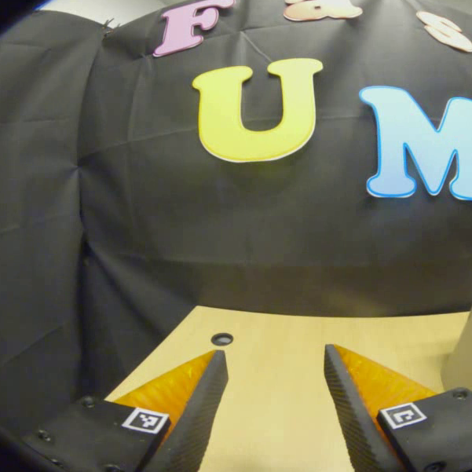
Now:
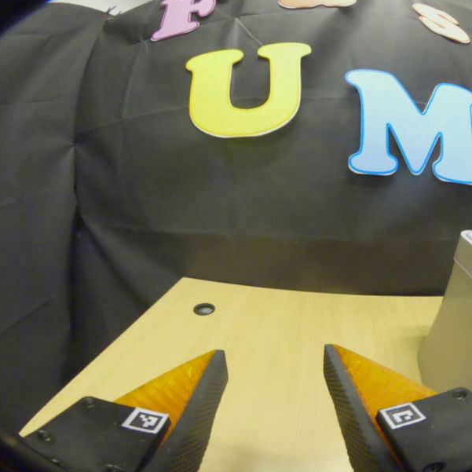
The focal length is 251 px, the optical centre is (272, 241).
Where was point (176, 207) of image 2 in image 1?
[188, 235]
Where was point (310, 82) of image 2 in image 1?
[323, 101]
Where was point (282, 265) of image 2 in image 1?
[301, 292]
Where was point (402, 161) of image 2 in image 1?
[420, 182]
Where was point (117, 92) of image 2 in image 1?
[120, 112]
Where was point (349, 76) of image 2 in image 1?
[363, 94]
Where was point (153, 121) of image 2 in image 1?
[160, 144]
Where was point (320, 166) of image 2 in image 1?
[337, 189]
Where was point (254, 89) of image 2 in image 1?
[266, 110]
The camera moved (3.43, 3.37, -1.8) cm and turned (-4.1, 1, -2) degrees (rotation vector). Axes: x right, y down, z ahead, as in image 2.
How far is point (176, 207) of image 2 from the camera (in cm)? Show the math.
In image 1: (188, 235)
Lens distortion: too large to triangulate
Depth by eye ≈ 67.6 cm
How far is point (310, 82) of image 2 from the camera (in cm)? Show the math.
In image 1: (323, 101)
Lens distortion: too large to triangulate
Depth by eye ≈ 49.9 cm
